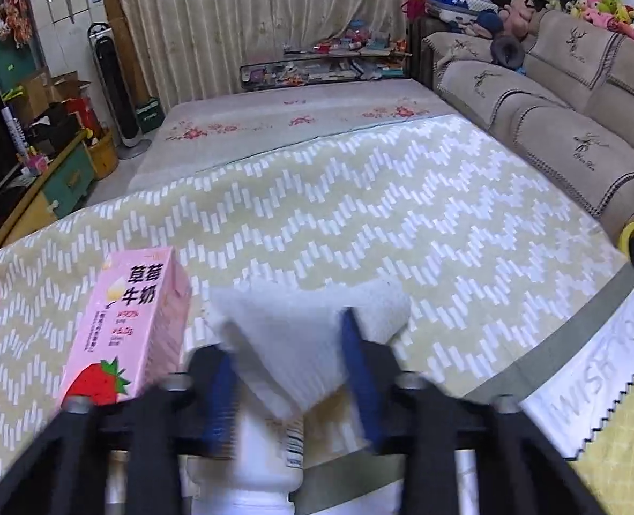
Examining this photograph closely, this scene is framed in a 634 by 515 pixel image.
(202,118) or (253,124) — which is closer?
(253,124)

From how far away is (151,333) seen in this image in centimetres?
14.0

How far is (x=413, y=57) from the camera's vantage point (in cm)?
205.0

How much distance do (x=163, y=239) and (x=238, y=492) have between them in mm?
189

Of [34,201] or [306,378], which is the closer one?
[306,378]

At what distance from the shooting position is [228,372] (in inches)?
3.45

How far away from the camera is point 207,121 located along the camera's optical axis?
1.731 m

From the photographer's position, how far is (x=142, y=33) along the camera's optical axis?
1816 mm

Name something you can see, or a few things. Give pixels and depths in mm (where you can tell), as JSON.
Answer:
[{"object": "foam net", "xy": [307, 343]}, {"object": "bottle", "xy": [253, 482], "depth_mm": 89}, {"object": "milk carton", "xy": [130, 311], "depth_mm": 148}, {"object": "cloth-covered table", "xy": [344, 219], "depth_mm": 245}]

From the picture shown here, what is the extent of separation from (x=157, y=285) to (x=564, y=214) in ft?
1.068

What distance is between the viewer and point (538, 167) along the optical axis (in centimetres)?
108.9

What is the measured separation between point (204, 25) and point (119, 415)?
2.691 metres

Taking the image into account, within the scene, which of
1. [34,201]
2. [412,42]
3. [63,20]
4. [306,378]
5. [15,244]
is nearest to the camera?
[306,378]

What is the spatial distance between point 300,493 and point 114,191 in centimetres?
187.7

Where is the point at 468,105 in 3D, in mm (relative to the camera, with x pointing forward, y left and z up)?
(1517, -838, 804)

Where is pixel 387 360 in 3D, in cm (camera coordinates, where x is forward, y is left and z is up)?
(8.9, -2.0, -2.9)

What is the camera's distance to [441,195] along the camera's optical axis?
259 mm

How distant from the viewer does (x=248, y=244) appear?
0.229 m
